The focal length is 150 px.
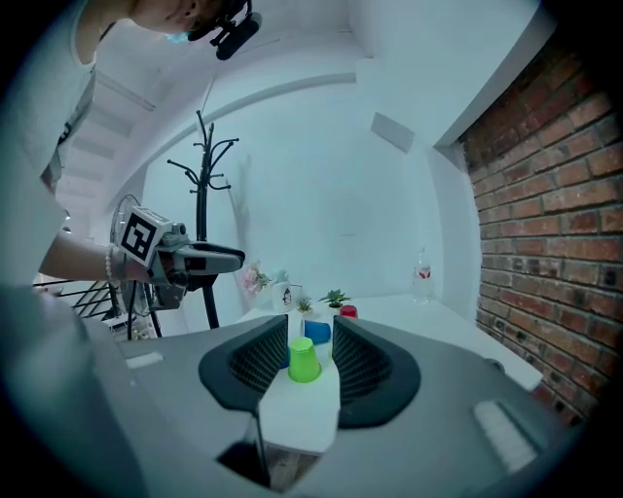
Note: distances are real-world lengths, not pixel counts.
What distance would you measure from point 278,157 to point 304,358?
0.88 m

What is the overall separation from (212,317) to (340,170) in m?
0.94

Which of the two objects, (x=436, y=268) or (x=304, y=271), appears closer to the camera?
(x=436, y=268)

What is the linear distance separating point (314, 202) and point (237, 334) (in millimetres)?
691

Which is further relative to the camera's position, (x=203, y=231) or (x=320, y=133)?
(x=320, y=133)

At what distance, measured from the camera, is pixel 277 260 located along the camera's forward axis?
2.441 ft

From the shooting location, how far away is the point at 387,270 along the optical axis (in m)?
0.63

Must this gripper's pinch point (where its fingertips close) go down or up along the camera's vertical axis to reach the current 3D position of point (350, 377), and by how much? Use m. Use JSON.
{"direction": "down", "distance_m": 0.035}

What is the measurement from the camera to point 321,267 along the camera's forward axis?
0.70 m

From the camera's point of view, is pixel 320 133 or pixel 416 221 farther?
pixel 320 133

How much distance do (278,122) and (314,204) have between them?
23.81 inches

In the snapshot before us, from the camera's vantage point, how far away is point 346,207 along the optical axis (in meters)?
0.68

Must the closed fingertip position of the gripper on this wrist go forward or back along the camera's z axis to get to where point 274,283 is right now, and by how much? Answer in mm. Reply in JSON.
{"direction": "forward", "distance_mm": 468}

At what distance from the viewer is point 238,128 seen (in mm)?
807

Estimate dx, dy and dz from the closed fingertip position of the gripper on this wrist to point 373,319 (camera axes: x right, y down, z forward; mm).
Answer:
(220, 202, 338)

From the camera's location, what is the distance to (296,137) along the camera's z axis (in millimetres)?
726

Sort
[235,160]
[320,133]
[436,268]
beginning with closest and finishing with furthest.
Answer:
1. [436,268]
2. [320,133]
3. [235,160]

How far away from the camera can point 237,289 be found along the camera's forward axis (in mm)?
790

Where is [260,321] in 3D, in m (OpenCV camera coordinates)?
(-0.035, 0.054, 0.094)

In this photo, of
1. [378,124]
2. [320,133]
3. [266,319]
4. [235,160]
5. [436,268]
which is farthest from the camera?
[235,160]

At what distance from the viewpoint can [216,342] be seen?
0.06 meters

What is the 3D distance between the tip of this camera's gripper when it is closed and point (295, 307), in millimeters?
560

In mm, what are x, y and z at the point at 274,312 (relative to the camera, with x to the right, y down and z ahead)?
(-151, 288, 578)

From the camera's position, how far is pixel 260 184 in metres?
0.77

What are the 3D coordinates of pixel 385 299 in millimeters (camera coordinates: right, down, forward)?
(335, 243, 588)

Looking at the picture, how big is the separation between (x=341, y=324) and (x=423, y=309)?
1.773 feet

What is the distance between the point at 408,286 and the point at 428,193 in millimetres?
429
